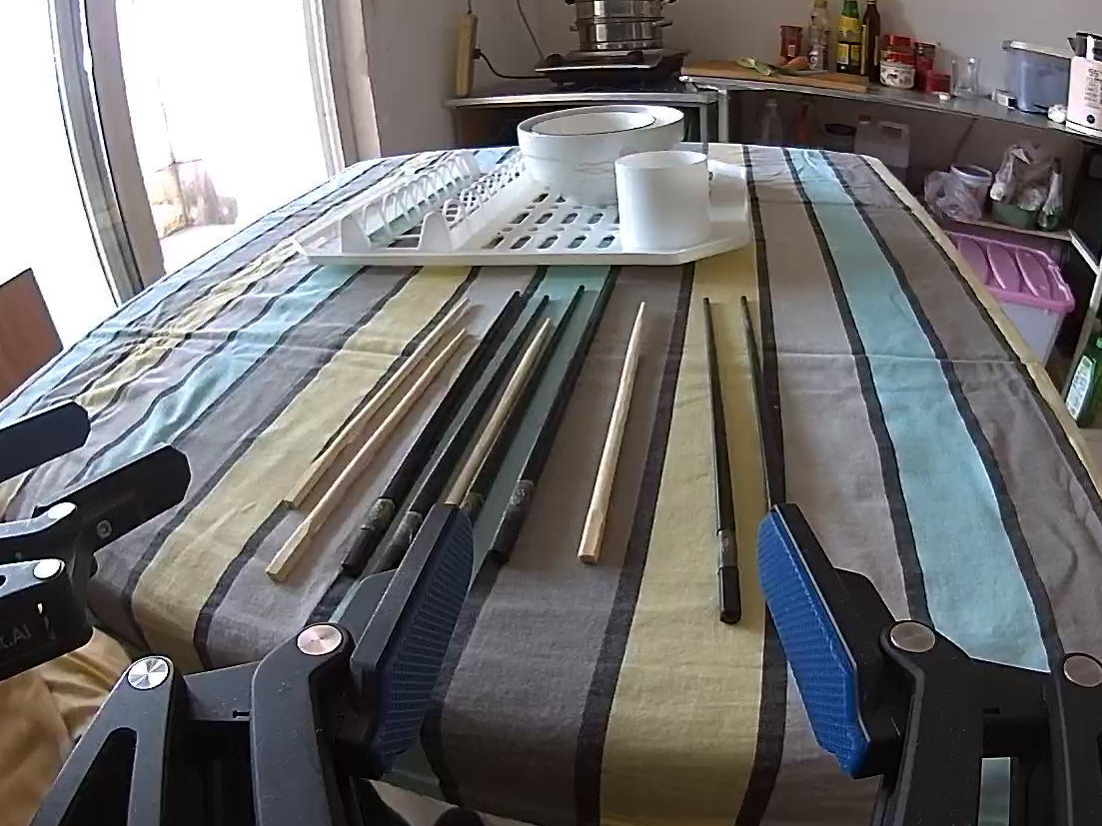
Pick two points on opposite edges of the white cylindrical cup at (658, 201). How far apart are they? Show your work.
Physical span: about 6.3 cm
Edge pixels: (617, 202), (708, 200)
Apparent span = sqrt((708 - 617)^2 + (202 - 200)^2) = 91 px
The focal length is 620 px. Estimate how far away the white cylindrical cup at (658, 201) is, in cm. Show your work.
Depth = focal length * physical span / apparent span = 620 * 6.3 / 91 = 42.9 cm
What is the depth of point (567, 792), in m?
0.155
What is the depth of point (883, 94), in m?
1.182
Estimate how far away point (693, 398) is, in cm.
29.3
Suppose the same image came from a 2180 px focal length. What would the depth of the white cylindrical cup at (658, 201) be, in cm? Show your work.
Depth = focal length * physical span / apparent span = 2180 * 6.3 / 91 = 150.9 cm
